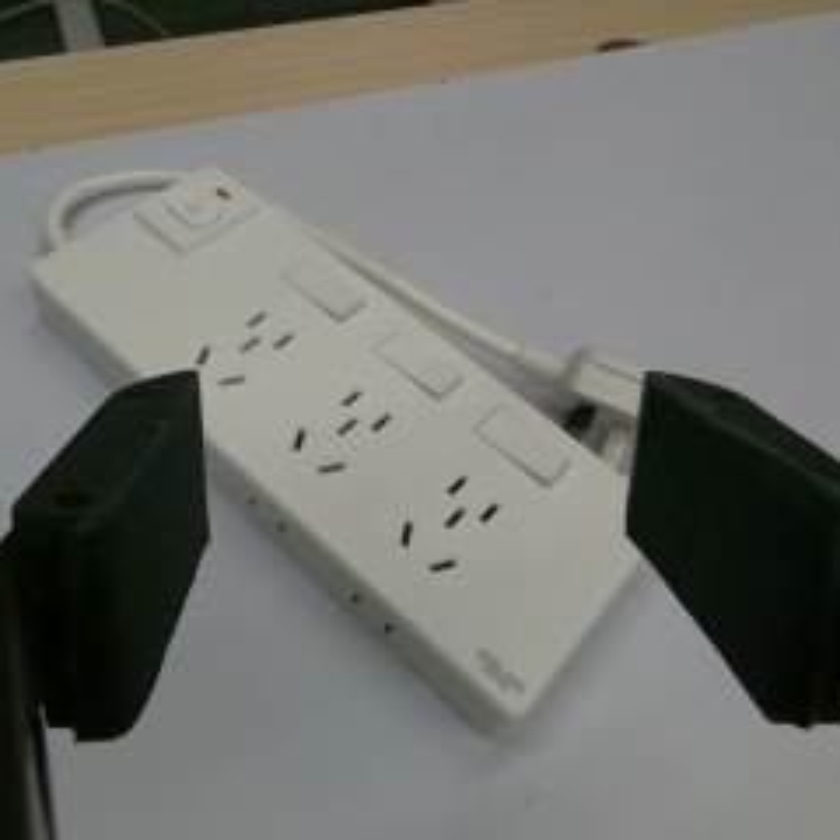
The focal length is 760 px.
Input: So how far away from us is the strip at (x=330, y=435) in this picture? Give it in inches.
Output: 9.4 inches
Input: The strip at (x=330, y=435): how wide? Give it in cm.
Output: 9.1 centimeters
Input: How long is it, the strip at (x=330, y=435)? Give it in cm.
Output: 21.5 centimeters
